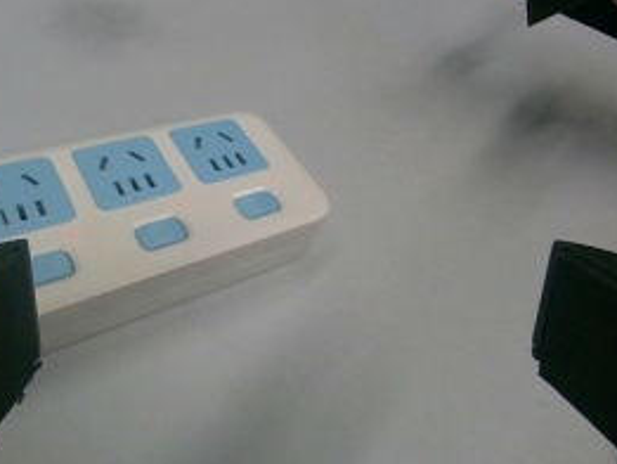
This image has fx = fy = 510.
Which is more close to camera, the strip seen at column 91, row 211 or the surface at column 521, row 133? -> The strip seen at column 91, row 211.
Tell me how far it is between the strip seen at column 91, row 211 and the surface at column 521, row 133. Roughly is fine. -> About 29 centimeters.
The surface at column 237, row 159 — depth? Roughly is fine. -> About 21 centimeters.
Depth reading at the surface at column 216, row 237? Roughly is fine. -> About 18 centimeters.
Now determine: the surface at column 464, row 36 or the surface at column 60, row 216, which is farther from the camera? -> The surface at column 464, row 36.
The surface at column 237, row 159 to the surface at column 91, row 311, how far? Roughly is fine. -> About 9 centimeters.
